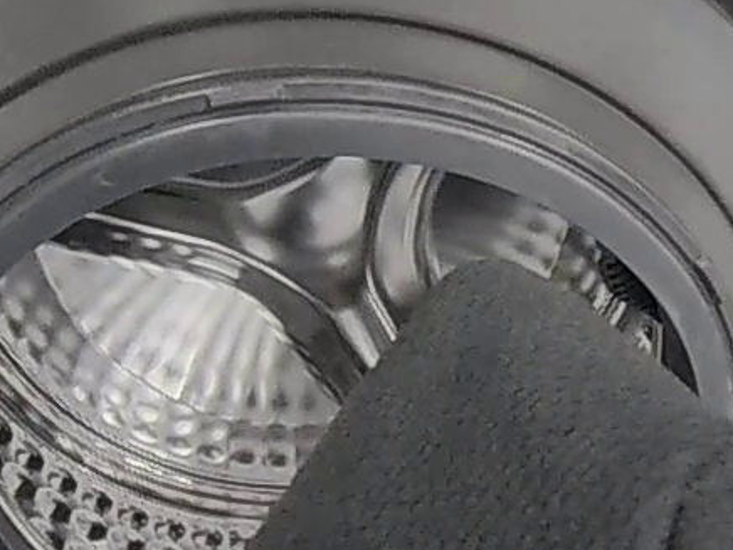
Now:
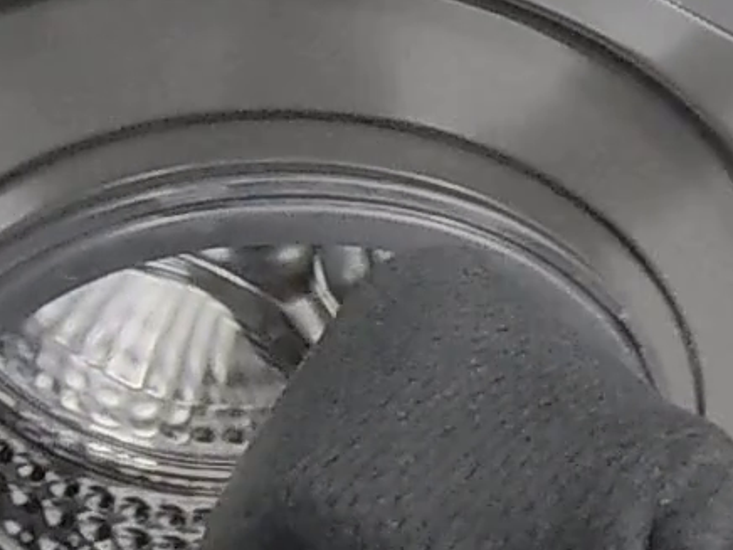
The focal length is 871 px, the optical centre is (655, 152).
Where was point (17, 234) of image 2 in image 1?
[55, 133]
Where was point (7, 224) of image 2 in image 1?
[46, 122]
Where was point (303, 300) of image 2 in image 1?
[351, 305]
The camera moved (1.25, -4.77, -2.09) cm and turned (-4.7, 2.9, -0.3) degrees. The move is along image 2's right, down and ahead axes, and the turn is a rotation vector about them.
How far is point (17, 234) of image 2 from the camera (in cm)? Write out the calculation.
In image 1: (55, 133)
Lens distortion: too large to triangulate
Depth by eye: about 22.5 cm
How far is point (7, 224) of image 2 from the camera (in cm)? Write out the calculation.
In image 1: (46, 122)
Lens distortion: too large to triangulate
Depth by eye: about 22.3 cm
